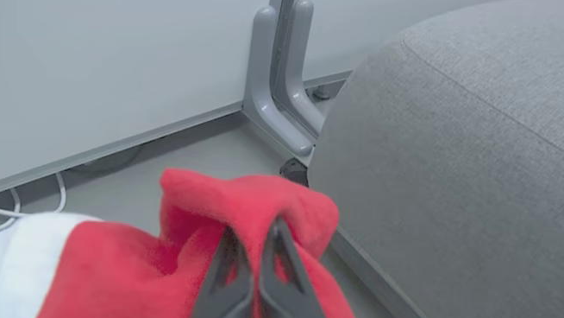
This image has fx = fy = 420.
Q1. If you measured straight from point (417,156) to point (21,149) with a ruler, what would you get? (in centimeters)
A1. Somewhere around 48.1 centimetres.

Q2. How far is point (417,156) from me, looking through this camera? (in centimeters)
A2. The camera is 39.4 centimetres from point (417,156).

Q3. How much further from the camera does point (381,209) appear to be than point (274,226)? (in centimeters)
A3. 35.3 centimetres.

Q4. Report the depth value at point (164,98). (in centimeters)
A4. Point (164,98) sits about 63.4 centimetres away.

Q5. I'd like to know which is nearer the camera: point (495,181) or point (157,12).
A5. Point (495,181) is the nearer one.

